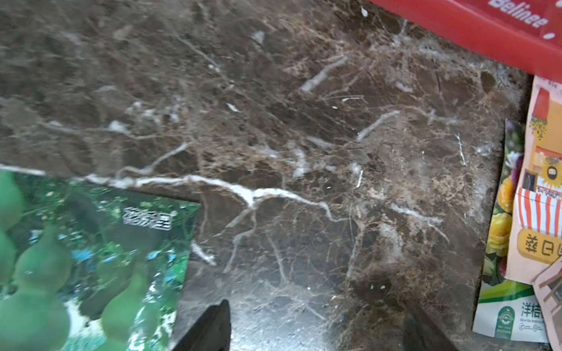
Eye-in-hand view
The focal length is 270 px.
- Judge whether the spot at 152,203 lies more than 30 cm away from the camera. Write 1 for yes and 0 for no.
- 0
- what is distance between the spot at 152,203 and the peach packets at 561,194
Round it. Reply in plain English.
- I'd say 33 cm.
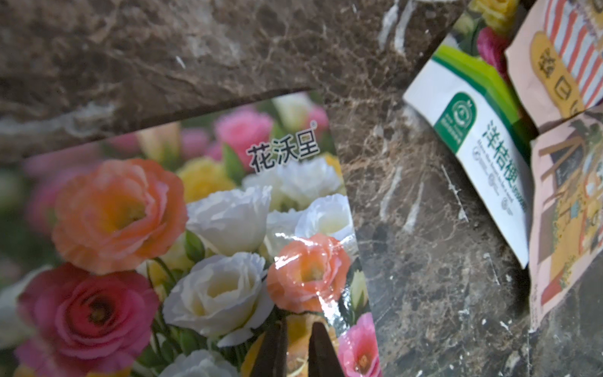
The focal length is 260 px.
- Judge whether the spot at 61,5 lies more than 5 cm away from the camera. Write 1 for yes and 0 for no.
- 1
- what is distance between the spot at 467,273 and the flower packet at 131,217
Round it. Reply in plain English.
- I'd say 16 cm.
